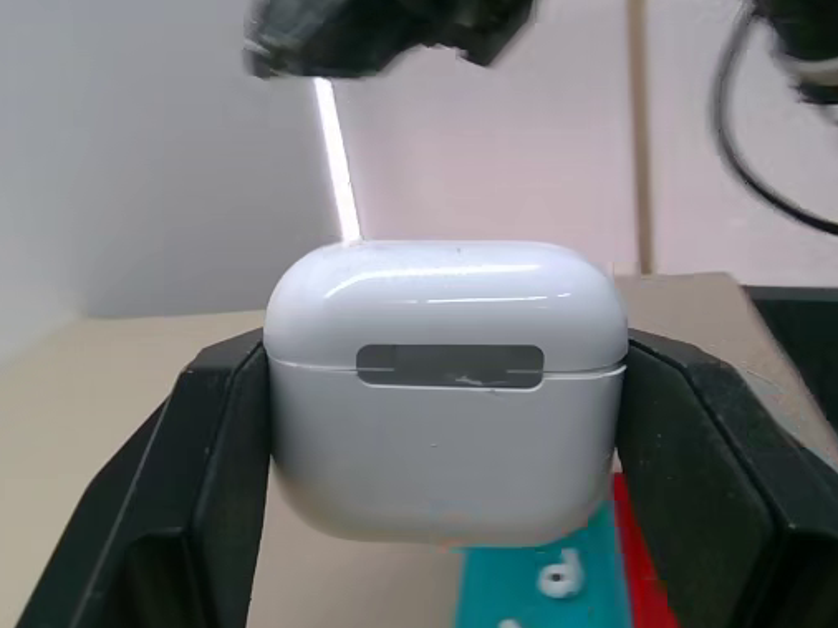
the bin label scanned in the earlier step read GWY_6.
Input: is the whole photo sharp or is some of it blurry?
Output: the thing in front is fairly clear, but the background is blurry.
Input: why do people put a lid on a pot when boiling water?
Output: a lid traps heat so the water boils faster.
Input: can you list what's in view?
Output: white earbud case, black gripper fingers, white earbud, teal and red items, dark cable
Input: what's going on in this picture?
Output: a black gripper is holding a shiny white earbud case above a pale surface, with a white earbud lying on something teal behind it.
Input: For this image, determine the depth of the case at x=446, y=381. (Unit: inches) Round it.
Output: 3in.
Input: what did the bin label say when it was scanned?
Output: the bin label read GWY_6.
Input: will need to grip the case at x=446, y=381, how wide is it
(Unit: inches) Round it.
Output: 2in.
